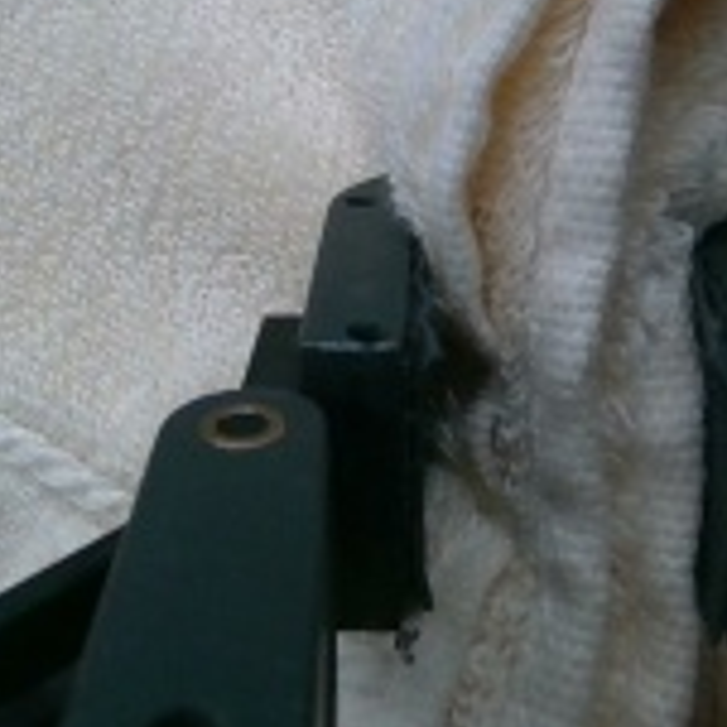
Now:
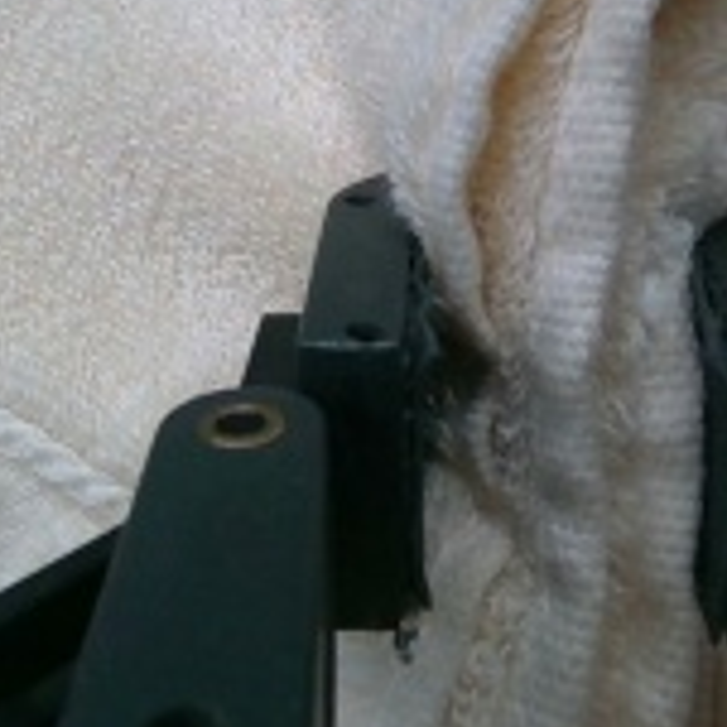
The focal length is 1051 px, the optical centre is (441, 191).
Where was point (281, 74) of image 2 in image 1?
moved
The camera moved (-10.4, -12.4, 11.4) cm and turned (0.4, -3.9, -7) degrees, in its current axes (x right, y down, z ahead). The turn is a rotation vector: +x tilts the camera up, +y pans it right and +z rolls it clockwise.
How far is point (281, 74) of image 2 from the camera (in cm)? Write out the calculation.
In image 1: it moved, so can't triangulate
Depth ≈ 9.4 cm
